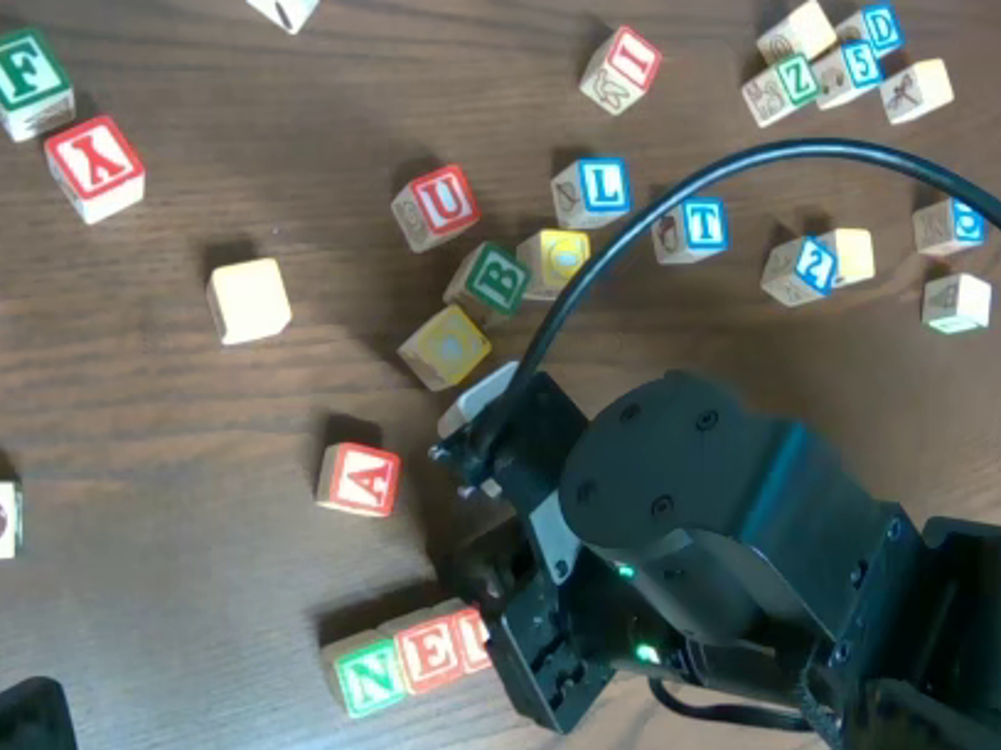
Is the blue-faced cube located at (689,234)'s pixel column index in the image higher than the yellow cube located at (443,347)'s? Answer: yes
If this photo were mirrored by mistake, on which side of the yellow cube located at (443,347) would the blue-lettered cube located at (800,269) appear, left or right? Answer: left
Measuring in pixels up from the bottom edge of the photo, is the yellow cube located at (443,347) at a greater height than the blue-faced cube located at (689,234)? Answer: no
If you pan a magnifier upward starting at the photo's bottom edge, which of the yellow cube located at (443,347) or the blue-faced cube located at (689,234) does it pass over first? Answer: the yellow cube
